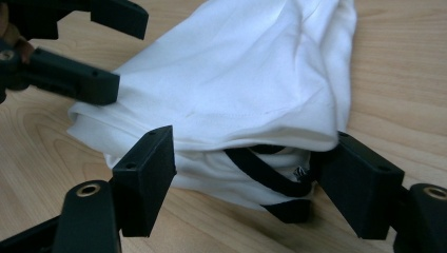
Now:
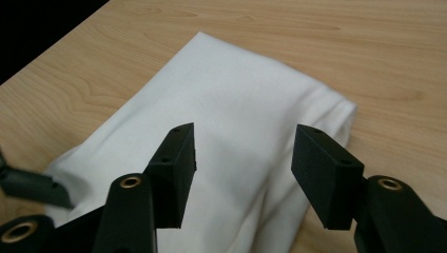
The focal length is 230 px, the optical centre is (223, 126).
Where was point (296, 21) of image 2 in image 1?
out of view
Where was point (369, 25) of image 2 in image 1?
out of view
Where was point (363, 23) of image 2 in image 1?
out of view
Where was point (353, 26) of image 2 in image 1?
out of view
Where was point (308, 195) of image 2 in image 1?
on the gripper
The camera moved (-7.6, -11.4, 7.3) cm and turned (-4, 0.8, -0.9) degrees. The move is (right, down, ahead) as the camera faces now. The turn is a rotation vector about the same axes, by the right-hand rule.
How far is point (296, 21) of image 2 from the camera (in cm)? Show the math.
Match in image 1: out of view, so can't triangulate
Depth ≈ 23.4 cm
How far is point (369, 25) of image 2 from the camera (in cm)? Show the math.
Match in image 1: out of view, so can't triangulate
Depth ≈ 20.2 cm
